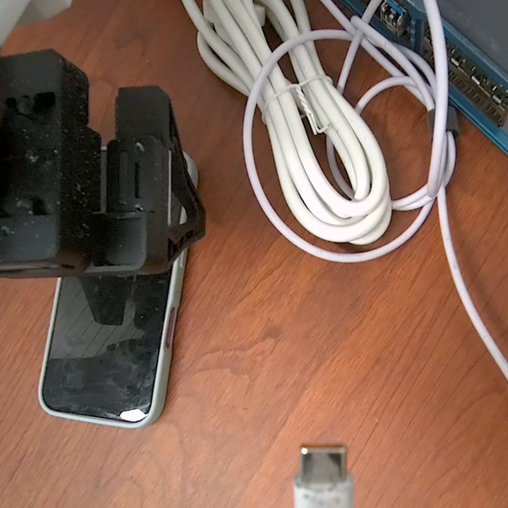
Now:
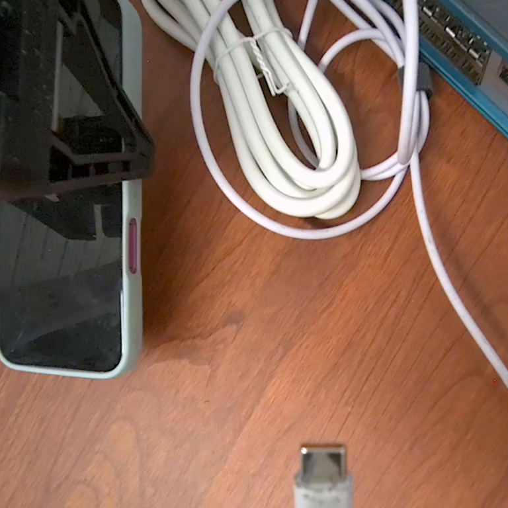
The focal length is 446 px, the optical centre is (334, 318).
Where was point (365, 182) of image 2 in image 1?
[396, 212]
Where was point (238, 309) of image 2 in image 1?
[276, 324]
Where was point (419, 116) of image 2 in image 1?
[446, 154]
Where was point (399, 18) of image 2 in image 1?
[429, 67]
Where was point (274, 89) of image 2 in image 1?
[315, 129]
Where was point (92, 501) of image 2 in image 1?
[137, 497]
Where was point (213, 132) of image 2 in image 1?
[260, 164]
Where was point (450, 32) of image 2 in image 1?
[475, 80]
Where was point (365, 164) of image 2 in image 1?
[396, 196]
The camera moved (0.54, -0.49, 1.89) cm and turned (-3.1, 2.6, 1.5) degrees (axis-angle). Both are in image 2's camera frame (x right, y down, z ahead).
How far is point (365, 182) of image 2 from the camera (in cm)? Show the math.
In image 1: (396, 212)
Lens distortion: small, but non-square pixels can throw off triangulation
Estimated depth ≈ 22.2 cm
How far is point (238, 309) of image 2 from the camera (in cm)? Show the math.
In image 1: (276, 324)
Lens distortion: small
With the camera's turn undone = (276, 324) rotated by (3.1, -2.6, -1.5) degrees = (255, 302)
Parallax in x = 255 - 238 = 17 px
Pixels from centre = 255 - 334 = -79 px
Depth = (focal length × move right - pixels from centre × move ahead) / parallax = (446 × 0.54 - (-79) × 1.89) / 17 = (240.84 - (-149.31)) / 17 = 390.15 / 17 = 22.9 cm
